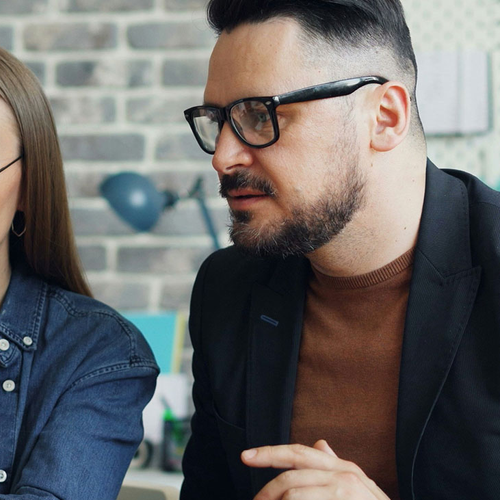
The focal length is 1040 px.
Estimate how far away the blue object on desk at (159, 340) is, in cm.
275.2
